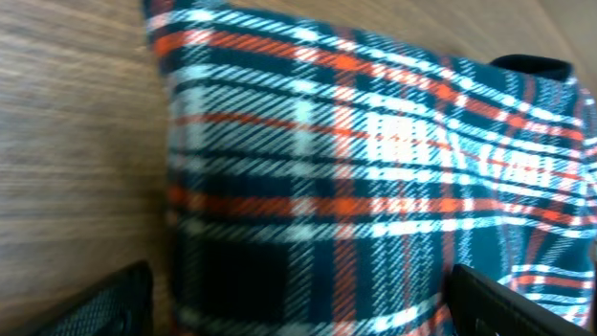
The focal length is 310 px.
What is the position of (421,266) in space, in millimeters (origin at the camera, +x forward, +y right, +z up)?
(89, 36, -29)

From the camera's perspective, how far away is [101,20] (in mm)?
93

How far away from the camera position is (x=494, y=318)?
7.3cm

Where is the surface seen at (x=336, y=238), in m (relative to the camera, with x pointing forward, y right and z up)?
(0.081, 0.010, -0.018)

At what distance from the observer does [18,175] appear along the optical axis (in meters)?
0.083

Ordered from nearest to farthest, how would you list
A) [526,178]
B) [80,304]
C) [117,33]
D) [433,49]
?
[80,304] → [117,33] → [526,178] → [433,49]

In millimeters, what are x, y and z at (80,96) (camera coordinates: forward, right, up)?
(90, -63, 21)

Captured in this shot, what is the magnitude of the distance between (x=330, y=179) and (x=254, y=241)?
0.026m

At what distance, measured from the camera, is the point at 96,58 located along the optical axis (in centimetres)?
9.2

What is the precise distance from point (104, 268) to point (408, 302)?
0.297 feet

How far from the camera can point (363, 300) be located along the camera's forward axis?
7.9cm

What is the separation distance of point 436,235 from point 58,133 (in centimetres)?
11.5

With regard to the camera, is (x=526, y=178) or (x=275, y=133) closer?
(x=275, y=133)

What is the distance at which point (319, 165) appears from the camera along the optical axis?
0.084 meters

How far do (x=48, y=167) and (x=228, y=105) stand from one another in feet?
0.178

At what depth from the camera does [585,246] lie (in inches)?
5.53

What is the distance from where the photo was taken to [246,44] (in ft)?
0.283

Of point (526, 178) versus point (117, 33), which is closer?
point (117, 33)

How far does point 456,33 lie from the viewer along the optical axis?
22.1 centimetres

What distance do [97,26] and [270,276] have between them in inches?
3.48

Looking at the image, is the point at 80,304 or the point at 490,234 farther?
the point at 490,234

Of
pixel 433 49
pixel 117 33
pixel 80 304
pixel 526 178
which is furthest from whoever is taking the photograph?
pixel 433 49

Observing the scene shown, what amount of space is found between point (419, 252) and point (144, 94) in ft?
0.324
